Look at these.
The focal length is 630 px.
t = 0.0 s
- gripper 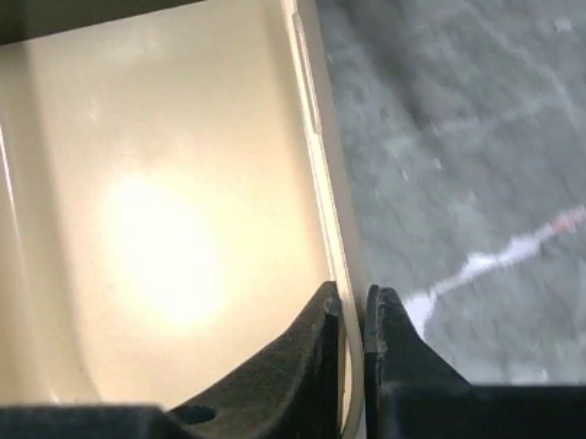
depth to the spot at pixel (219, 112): 18 centimetres
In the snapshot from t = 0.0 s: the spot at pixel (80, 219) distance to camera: 19 centimetres
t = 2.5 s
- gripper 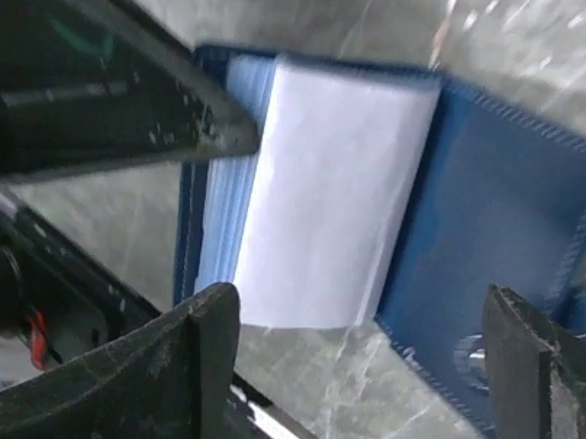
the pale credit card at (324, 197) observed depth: 21 centimetres
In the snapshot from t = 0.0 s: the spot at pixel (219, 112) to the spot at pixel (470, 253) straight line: 8 centimetres
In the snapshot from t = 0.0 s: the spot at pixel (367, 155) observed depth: 18 centimetres
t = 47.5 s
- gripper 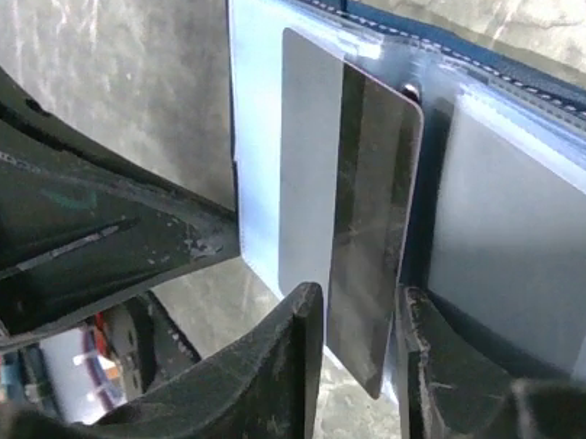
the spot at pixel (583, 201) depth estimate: 10 centimetres
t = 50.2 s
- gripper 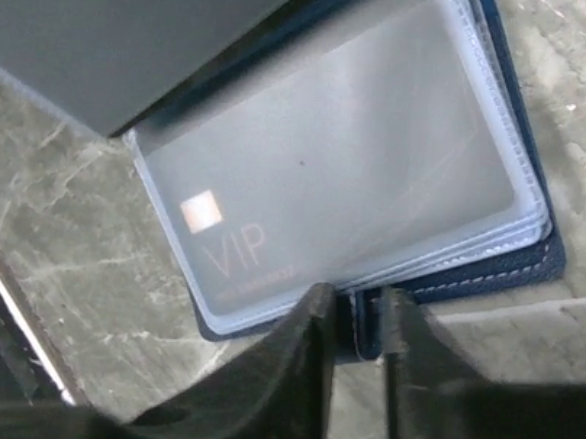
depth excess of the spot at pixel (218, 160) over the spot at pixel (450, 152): 3 centimetres
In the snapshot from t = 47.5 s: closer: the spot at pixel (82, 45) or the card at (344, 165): the card at (344, 165)
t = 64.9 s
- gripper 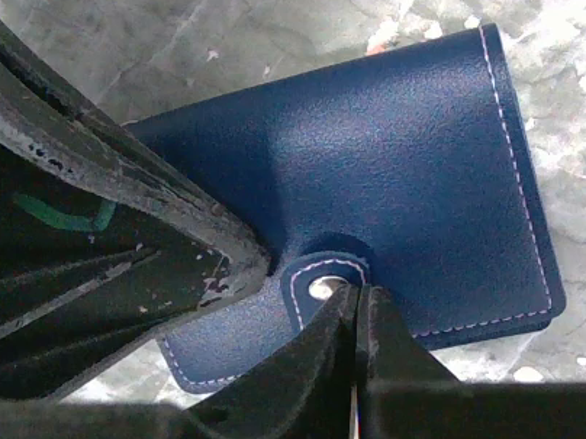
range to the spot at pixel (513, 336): 16 centimetres
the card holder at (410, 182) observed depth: 14 centimetres
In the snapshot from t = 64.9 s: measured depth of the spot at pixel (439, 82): 13 centimetres
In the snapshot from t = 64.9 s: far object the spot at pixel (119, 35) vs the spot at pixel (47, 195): the spot at pixel (119, 35)
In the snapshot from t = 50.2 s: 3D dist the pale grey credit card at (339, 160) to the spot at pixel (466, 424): 11 centimetres
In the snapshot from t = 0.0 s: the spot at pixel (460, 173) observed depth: 17 centimetres
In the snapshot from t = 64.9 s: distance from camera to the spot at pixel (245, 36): 15 centimetres
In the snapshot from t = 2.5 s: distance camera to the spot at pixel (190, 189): 23 centimetres
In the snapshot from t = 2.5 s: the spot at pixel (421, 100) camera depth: 20 centimetres
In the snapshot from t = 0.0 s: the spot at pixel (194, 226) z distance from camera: 18 centimetres
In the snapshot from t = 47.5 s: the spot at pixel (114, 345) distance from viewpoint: 42 centimetres
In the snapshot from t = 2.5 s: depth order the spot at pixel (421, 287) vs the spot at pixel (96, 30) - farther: the spot at pixel (421, 287)
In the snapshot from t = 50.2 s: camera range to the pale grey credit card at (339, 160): 14 centimetres
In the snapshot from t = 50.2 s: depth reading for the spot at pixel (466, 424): 3 centimetres
